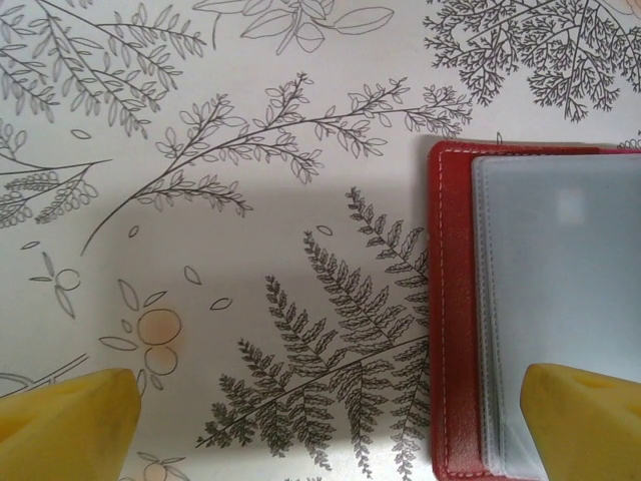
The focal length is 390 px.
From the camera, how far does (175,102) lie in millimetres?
121

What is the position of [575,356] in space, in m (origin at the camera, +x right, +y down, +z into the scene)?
(0.077, 0.035, 0.119)

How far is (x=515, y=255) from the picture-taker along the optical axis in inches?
4.70

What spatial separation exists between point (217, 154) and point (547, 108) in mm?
111

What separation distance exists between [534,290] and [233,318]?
3.64 inches

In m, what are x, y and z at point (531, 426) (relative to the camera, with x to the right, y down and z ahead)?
(0.049, 0.044, 0.091)

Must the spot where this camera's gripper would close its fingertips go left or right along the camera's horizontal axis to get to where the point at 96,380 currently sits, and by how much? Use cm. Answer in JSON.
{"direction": "left", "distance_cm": 5.0}

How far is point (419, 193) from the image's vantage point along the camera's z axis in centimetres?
12.6

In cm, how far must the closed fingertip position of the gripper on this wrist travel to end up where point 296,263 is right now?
4.0

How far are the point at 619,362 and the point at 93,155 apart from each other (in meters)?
0.174

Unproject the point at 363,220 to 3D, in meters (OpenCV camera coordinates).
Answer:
(0.012, -0.006, 0.124)

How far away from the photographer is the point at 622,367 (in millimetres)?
120

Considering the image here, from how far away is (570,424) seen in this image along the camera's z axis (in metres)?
0.077

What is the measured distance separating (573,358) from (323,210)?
0.293ft

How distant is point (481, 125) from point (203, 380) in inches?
4.73

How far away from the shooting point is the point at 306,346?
12.1 cm

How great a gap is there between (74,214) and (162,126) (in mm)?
38

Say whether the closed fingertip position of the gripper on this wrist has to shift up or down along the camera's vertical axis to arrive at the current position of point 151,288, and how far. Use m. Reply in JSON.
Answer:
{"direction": "up", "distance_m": 0.020}

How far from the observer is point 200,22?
123mm

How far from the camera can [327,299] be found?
0.399 feet

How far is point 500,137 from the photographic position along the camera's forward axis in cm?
12.9

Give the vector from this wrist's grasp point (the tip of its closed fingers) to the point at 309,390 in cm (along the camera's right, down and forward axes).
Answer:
(-0.6, 1.2, 2.6)
